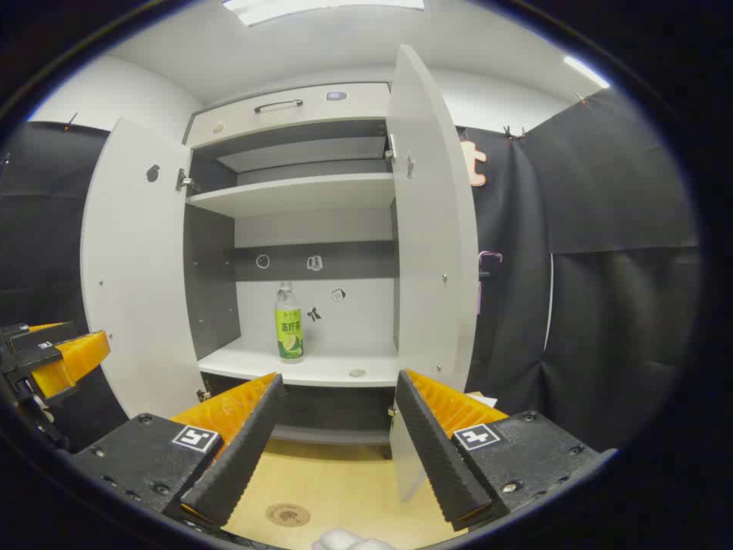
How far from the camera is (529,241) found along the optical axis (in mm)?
827

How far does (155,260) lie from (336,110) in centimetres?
47.2

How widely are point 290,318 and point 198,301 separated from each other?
0.22m

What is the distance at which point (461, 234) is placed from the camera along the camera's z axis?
0.16m

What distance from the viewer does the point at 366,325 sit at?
61.4 centimetres

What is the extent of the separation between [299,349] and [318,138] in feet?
1.75

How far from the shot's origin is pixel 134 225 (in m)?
0.26

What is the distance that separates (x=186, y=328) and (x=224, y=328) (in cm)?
14.4

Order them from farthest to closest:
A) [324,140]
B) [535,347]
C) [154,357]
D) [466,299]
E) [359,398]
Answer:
[535,347] → [359,398] → [324,140] → [154,357] → [466,299]

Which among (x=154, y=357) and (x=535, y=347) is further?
(x=535, y=347)

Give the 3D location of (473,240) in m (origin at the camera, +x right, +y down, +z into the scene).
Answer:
(0.077, -0.028, 0.162)

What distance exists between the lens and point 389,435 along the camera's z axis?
1.556ft

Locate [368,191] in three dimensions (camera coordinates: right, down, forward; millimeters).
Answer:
(8, -193, 471)

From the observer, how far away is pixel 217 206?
0.47 metres

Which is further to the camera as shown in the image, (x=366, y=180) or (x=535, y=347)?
(x=535, y=347)

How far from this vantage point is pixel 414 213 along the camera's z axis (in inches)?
11.45

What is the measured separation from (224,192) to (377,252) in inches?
15.22

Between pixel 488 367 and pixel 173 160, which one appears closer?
pixel 173 160

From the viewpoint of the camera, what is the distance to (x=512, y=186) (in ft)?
2.69

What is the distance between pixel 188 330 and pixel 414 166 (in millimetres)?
527

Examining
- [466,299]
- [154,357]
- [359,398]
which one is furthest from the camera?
[359,398]

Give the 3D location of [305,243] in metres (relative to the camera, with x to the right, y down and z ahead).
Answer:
(-0.153, -0.092, 0.602)

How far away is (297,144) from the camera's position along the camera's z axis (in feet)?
1.58
